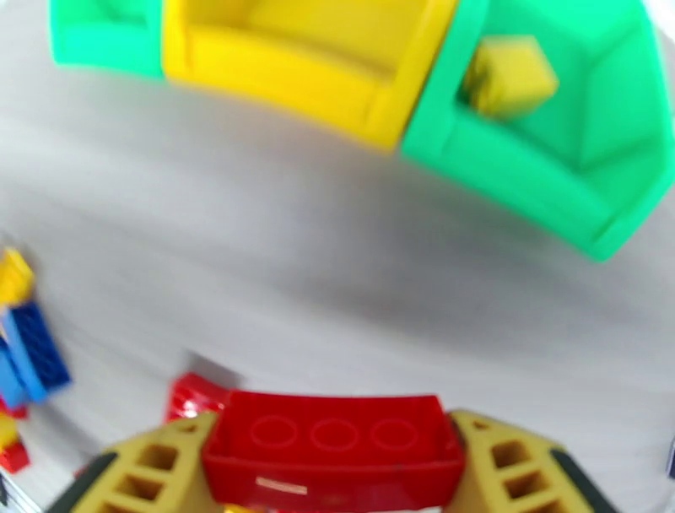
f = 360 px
### Which is closest to the camera between the red brick at [333, 438] and the spot at pixel [65, 351]?
the red brick at [333, 438]

### How far away from the viewer does the spot at pixel [578, 402] sit?
approx. 0.163 m

### How far does the spot at pixel [557, 242] lie from the point of view of this shot?
approx. 0.166 m

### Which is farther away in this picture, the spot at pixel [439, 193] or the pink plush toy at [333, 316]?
This photo doesn't show any pink plush toy.

### Where in the image can you see a yellow brick?
[510, 76]

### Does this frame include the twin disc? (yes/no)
no

